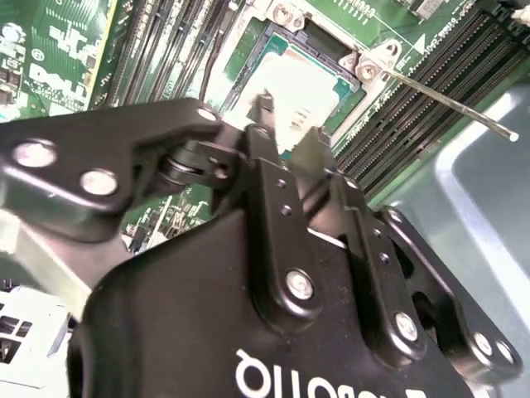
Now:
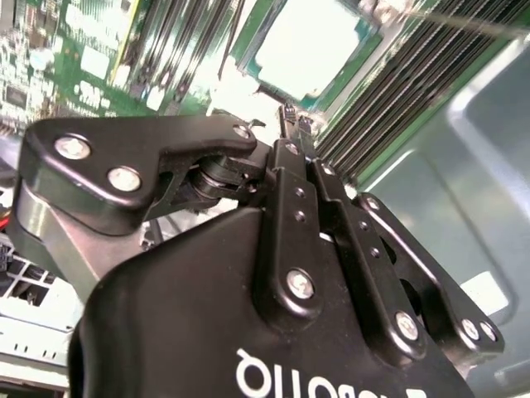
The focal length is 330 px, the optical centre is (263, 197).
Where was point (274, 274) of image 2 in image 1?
on the gripper
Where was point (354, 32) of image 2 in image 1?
[333, 92]
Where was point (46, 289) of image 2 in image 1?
[18, 343]
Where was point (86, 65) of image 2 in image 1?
hidden
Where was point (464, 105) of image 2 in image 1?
[451, 159]
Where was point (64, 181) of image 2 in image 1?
moved
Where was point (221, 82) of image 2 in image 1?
hidden
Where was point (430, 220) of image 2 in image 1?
hidden
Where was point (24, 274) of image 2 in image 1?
out of view
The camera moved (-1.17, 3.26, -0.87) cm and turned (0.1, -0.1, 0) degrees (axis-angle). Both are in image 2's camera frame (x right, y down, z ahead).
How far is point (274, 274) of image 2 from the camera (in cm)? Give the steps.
In image 1: it moves with the camera, so can't triangulate
Depth ≈ 6.7 cm
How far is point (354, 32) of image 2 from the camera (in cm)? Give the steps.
In image 1: (333, 92)
Lens distortion: small
With the camera's turn undone = (333, 92) rotated by (-0.1, 0.1, 0) degrees = (334, 93)
Parallax in y = 93 - 32 = 61 px
Pixels from centre = 93 - 197 = -104 px
Depth = (focal length × move down - pixels from centre × move ahead) / parallax = (330 × 3.26 - (-104) × (-0.87)) / 61 = (1075.8 - 90.48) / 61 = 985.32 / 61 = 16.2 cm
